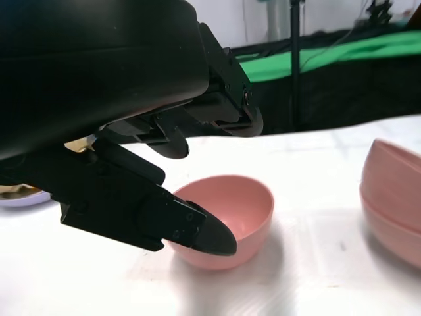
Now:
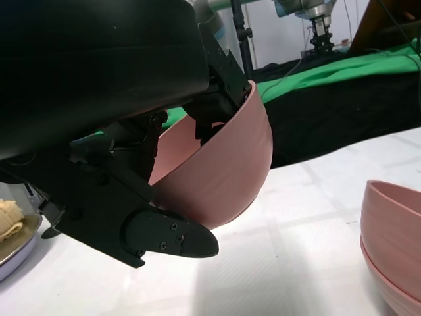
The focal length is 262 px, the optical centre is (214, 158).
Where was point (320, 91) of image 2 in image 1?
[364, 66]
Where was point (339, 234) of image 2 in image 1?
[349, 187]
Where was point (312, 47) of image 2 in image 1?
[368, 16]
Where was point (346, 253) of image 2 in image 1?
[351, 201]
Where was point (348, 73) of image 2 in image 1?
[397, 49]
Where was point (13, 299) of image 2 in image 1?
hidden
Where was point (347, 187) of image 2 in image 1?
[367, 154]
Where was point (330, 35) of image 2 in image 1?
[390, 5]
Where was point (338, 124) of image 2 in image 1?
[376, 101]
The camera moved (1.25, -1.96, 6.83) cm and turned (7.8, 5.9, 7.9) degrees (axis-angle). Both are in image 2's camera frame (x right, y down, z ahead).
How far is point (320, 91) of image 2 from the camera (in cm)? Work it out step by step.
In image 1: (364, 66)
Lens distortion: small
With the camera's turn undone = (364, 66) rotated by (-7.8, -5.9, -7.9) degrees = (315, 92)
Shift in x = 315 - 320 = -5 px, too small to triangulate
Depth ≈ 75.5 cm
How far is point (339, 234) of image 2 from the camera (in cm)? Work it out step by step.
In image 1: (349, 187)
Lens distortion: small
With the camera's turn undone = (349, 187) rotated by (-7.8, -5.9, -7.9) degrees = (324, 205)
Shift in y = 205 - 234 = -29 px
Pixels from centre = 205 - 158 = 47 px
Depth = (focal length × move down - pixels from centre × move ahead) / shift = (262 × (-1.96) - 47 × 6.83) / (-29) = (-513.52 - 321.01) / (-29) = -834.53 / (-29) = 28.8 cm
